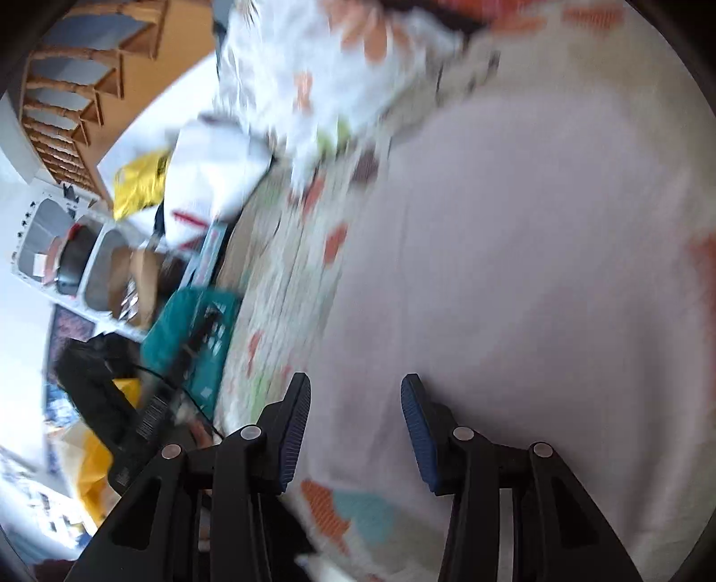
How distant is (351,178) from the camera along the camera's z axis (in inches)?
14.77

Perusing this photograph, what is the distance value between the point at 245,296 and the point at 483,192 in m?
0.59

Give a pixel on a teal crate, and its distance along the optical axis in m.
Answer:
(170, 322), 0.738 m

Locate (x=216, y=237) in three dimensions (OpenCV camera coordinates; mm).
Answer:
(-423, -215, 754)

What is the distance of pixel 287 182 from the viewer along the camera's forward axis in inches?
26.99

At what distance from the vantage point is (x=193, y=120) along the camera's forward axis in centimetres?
63.0

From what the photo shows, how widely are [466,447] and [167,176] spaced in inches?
36.23

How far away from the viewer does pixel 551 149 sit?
11.4 cm

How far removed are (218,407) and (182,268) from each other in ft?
2.28

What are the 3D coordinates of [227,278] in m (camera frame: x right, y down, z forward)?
(-0.358, -0.082, 0.714)

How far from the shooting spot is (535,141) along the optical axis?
12.4cm

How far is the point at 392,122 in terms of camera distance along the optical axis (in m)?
0.32

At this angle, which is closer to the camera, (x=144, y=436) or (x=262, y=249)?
(x=144, y=436)

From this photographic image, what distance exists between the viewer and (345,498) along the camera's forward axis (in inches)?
7.39

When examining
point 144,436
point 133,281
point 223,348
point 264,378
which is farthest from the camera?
point 133,281

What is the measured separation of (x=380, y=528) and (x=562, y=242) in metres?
0.21

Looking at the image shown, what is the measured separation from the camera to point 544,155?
11.8 centimetres

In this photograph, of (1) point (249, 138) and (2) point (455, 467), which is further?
(1) point (249, 138)

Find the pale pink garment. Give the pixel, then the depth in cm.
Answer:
(515, 251), 12.7 cm
